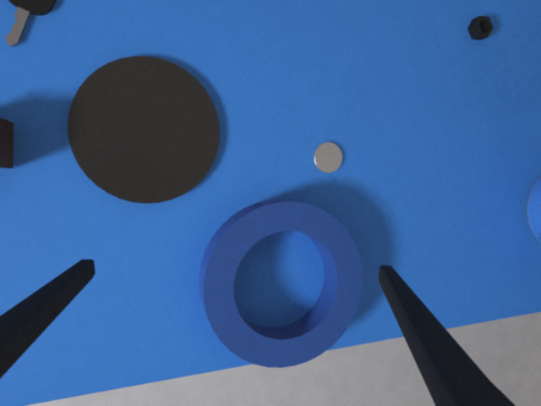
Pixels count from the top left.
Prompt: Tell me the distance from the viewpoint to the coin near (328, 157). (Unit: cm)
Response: about 31.9 centimeters

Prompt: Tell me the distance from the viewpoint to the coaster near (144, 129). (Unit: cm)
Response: about 27.9 centimeters

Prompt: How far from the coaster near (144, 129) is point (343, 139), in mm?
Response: about 146 millimeters

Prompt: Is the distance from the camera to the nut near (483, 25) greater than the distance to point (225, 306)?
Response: yes

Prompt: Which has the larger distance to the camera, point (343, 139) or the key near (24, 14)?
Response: point (343, 139)

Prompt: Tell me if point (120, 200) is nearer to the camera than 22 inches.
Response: yes

